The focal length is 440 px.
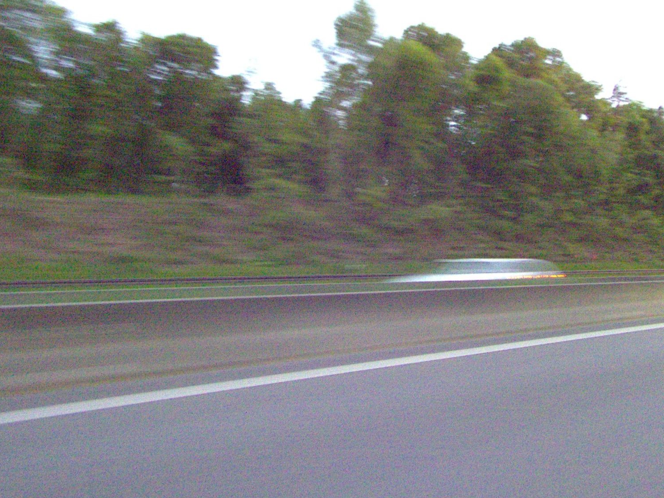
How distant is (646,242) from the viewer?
199 feet

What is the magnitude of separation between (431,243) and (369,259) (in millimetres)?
8420

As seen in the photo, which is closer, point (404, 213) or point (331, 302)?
point (331, 302)

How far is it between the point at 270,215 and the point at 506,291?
95.5 ft

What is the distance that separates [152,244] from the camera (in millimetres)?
28928

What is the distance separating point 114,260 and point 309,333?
77.3 feet

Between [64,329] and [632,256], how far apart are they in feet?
206

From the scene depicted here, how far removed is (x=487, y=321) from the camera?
24.6 feet

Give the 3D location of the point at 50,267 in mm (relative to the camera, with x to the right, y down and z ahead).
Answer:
(-14645, 947, 23918)

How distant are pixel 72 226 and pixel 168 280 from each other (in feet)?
34.1

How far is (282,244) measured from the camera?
110ft

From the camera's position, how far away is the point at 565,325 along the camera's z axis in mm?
8346

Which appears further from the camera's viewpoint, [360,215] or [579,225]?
[579,225]

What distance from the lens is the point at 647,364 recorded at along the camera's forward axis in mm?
5720

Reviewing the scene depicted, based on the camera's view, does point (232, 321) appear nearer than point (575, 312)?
Yes

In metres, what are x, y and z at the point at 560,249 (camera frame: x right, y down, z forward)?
(25.73, 0.05, 47.58)

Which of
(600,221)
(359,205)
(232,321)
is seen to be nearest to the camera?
(232,321)

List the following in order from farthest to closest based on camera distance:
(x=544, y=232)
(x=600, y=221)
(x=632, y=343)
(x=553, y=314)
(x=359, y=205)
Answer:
(x=600, y=221)
(x=544, y=232)
(x=359, y=205)
(x=553, y=314)
(x=632, y=343)

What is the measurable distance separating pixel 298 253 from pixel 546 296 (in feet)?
80.8

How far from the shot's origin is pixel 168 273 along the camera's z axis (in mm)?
25962

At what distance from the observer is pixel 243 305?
5.71 m

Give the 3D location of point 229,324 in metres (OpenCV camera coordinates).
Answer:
(-1.28, 0.91, 5.60)

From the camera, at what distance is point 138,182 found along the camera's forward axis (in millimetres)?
59254
